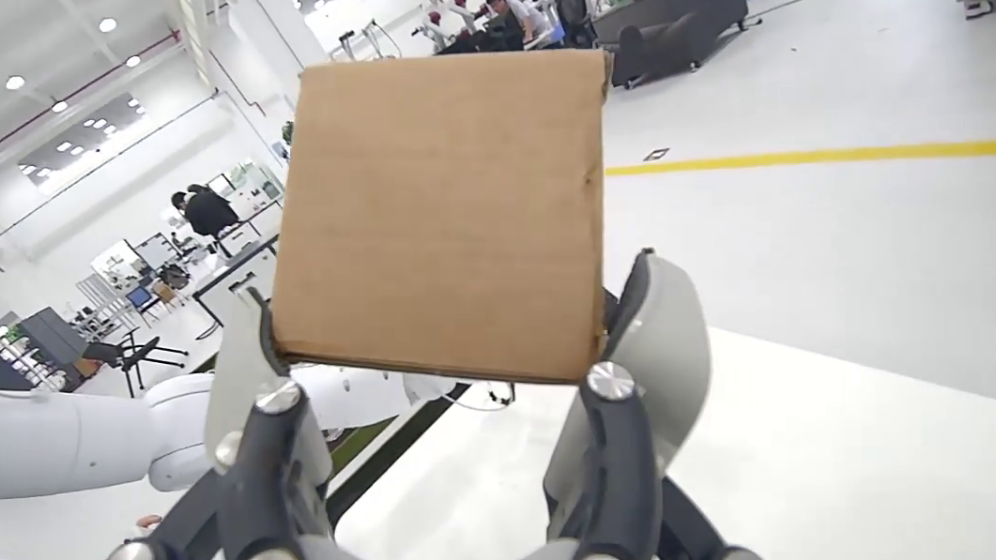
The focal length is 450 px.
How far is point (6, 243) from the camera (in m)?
5.20
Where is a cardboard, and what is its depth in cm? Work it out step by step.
Pixel: (443, 239)
Edge pixels: (284, 210), (602, 217)
Size in the image = √((602 - 284)² + (217 - 210)²) = 318 px
Physical size ≈ 7.4 cm
Depth = focal length · physical size / size in the image = 450 · 7.4 / 318 = 10.5 cm
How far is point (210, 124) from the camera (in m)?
6.26
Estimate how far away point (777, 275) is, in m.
1.35
